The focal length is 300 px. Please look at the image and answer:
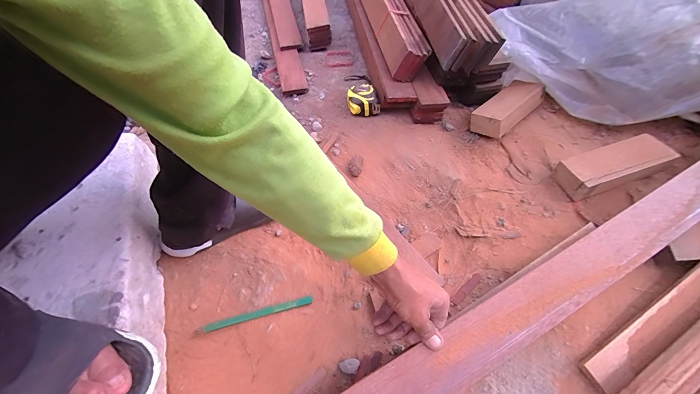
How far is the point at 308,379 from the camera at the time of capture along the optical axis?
0.41 m

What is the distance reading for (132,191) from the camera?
46.3cm

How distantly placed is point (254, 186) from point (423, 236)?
1.135 feet

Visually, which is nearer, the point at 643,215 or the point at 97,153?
the point at 97,153

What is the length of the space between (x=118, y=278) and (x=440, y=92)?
63.7 cm

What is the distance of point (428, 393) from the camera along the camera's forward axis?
33.5 cm

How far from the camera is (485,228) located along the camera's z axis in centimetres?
53.1

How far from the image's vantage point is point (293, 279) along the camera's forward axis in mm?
492

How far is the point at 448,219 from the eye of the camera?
0.54 m

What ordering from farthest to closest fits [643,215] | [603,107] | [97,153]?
[603,107]
[643,215]
[97,153]

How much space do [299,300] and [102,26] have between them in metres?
0.40

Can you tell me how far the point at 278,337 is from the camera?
43.9cm

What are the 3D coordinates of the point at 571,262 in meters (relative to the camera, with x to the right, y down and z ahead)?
(0.308, 0.090, 0.417)

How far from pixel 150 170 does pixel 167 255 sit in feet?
0.53

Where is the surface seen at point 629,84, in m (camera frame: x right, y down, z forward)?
(0.600, -0.240, 0.643)

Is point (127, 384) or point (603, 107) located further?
point (603, 107)

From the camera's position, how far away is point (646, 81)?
626mm

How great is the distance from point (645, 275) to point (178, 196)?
0.73m

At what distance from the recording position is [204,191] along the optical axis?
423 mm

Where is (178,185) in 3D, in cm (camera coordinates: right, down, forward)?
(-23.8, -1.6, 41.5)

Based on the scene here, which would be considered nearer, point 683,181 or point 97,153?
point 97,153

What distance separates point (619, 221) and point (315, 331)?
489 millimetres

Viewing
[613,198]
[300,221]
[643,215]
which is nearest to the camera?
[300,221]
